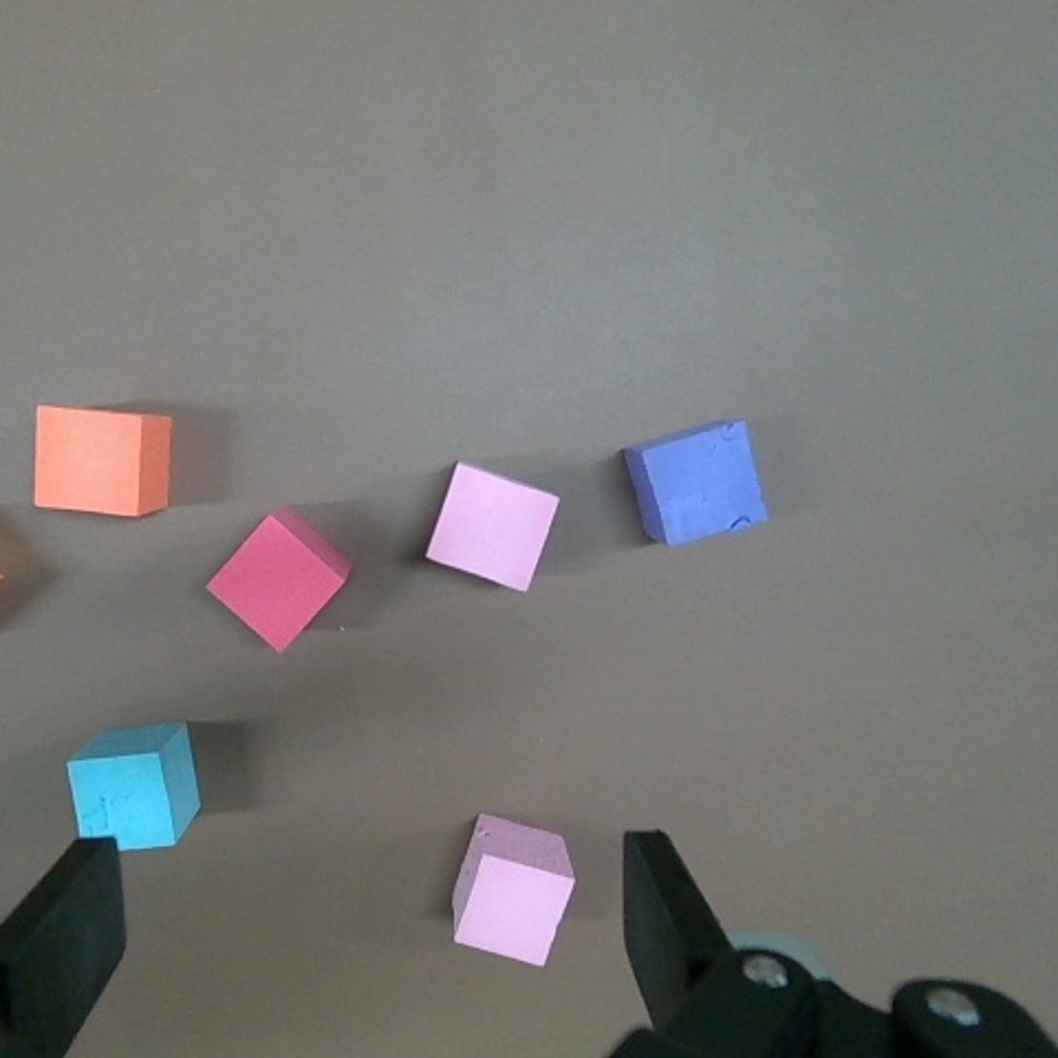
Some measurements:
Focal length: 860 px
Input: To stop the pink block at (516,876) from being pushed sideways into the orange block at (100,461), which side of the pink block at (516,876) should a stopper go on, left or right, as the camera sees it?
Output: left
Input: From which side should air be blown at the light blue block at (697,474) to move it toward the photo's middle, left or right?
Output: right
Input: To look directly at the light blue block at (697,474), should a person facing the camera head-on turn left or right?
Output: left
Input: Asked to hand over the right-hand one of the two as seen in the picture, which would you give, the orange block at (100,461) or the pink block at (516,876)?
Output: the pink block
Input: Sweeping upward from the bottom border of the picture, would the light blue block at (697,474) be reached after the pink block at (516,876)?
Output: yes
